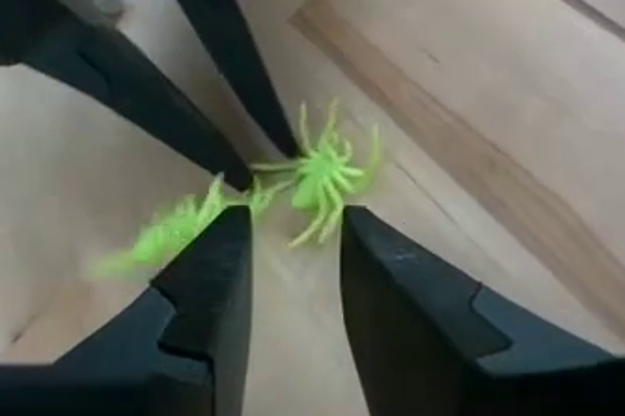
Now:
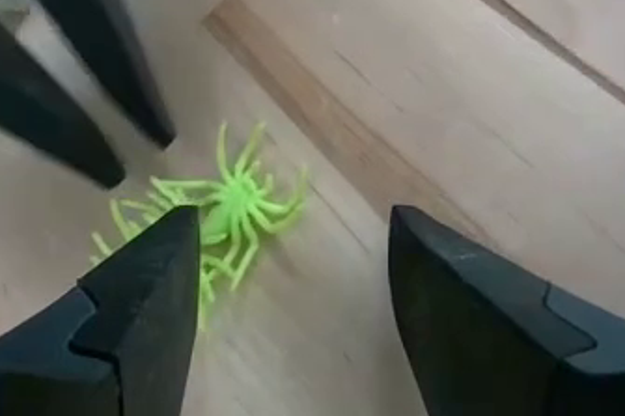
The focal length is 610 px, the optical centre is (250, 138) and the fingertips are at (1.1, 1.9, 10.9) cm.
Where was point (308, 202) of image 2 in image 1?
[387, 170]
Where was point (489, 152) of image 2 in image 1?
[564, 130]
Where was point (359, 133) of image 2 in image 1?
[438, 114]
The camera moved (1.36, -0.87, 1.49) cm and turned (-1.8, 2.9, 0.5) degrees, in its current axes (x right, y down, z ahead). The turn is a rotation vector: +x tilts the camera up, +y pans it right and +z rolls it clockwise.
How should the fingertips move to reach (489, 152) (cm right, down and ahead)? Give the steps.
In image 1: (564, 130)
Lens distortion: small
Without the rotation = (564, 130) rotated by (1.8, -2.9, -0.5) degrees = (526, 109)
Disparity in y = 109 - 152 = -43 px
Pixels from centre = 109 - 138 = -29 px
Depth = (focal length × move down - pixels from centre × move ahead) / disparity = (610 × (-0.87) - (-29) × 1.49) / (-43) = (-530.7 - (-43.21)) / (-43) = -487.49 / (-43) = 11.3 cm
Right of the camera = (x - centre x) × depth / focal length = (489 - 250) × 11.3 / 610 = 4.4 cm
Down from the camera = (y - centre y) × depth / focal length = (152 - 138) × 11.3 / 610 = 0.3 cm
From the fingertips = (right, down, depth) - fingertips = (4.4, 0.3, 11.3) - (1.1, 1.9, 10.9) = (3.3, -1.6, 0.4) cm
Is that point where the fingertips would close? maybe
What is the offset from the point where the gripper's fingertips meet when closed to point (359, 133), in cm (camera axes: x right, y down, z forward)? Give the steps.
In image 1: (438, 114)
Lens distortion: small
Without the rotation = (438, 114) rotated by (1.8, -2.9, -0.5) degrees = (405, 94)
Disparity in x = 405 - 359 = 46 px
Pixels from centre = 405 - 250 = 155 px
Depth = (focal length × move right - pixels from centre × move ahead) / disparity = (610 × 1.36 - 155 × 1.49) / 46 = (829.6 - 230.95) / 46 = 598.65 / 46 = 13.0 cm
Right of the camera = (x - centre x) × depth / focal length = (359 - 250) × 13.0 / 610 = 2.3 cm
Down from the camera = (y - centre y) × depth / focal length = (133 - 138) × 13.0 / 610 = -0.1 cm
From the fingertips = (right, down, depth) - fingertips = (2.3, -0.1, 13.0) - (1.1, 1.9, 10.9) = (1.2, -2.0, 2.1) cm
Is that point where the fingertips would close? no
